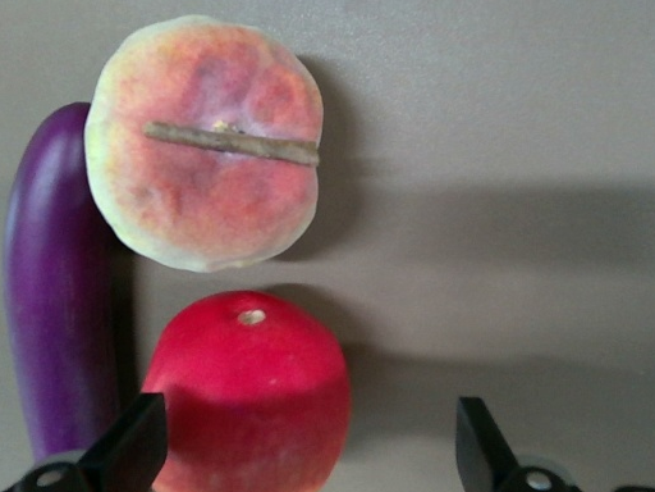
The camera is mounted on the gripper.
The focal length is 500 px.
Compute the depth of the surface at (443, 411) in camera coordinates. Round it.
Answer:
0.20 m
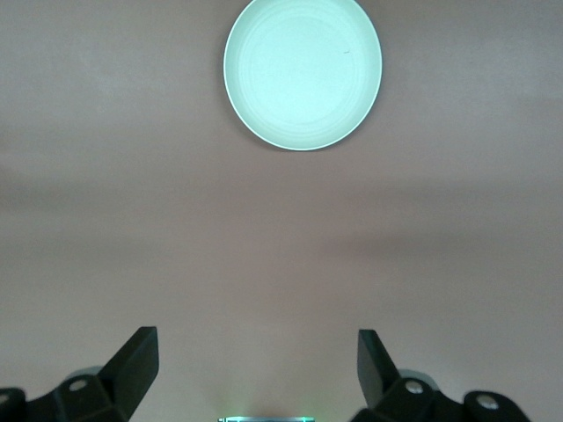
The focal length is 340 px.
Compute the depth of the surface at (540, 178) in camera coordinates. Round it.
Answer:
0.54 m
